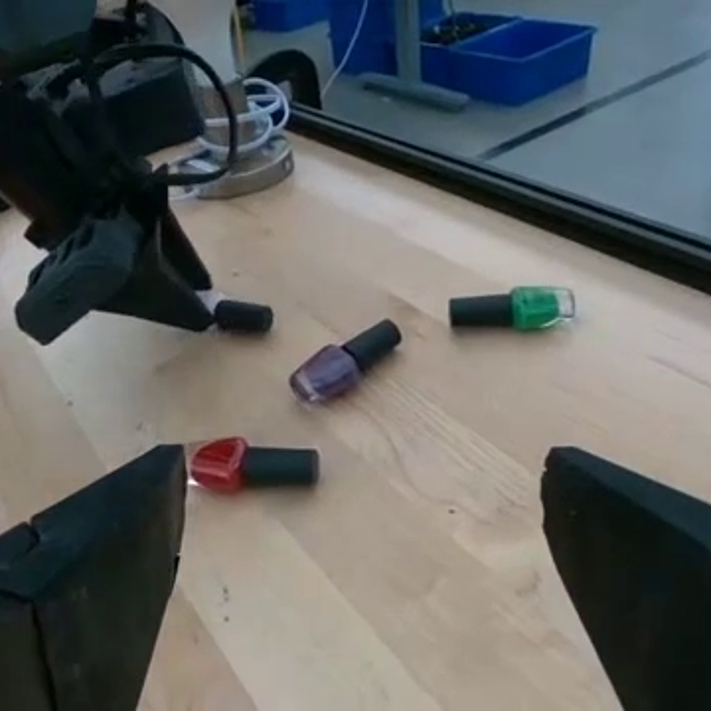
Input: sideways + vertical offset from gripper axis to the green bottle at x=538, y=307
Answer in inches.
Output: To line the gripper up with the green bottle at x=538, y=307 in its own frame, it should move 4.3 inches to the right and 1.3 inches down.
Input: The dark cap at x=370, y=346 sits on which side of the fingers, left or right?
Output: The answer is right.
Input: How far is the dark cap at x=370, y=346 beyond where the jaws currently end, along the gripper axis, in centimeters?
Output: I'd say 20.6 centimeters.
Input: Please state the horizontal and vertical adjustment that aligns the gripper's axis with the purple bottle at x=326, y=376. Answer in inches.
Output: The gripper should go 0.1 inches to the right and 2.4 inches down.
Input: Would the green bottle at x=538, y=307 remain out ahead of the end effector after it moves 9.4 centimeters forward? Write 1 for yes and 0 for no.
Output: 1
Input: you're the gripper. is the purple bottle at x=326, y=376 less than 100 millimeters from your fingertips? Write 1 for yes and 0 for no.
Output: 0
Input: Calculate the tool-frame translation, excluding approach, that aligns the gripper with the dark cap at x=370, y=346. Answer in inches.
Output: Aligning the claw with the dark cap at x=370, y=346 in the gripper's own frame takes 1.0 inches to the right and 2.1 inches down.
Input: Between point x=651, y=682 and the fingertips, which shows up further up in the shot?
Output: The fingertips are further up in the shot.
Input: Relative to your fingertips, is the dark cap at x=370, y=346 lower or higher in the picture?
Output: In the picture, the dark cap at x=370, y=346 appears higher than the fingertips.
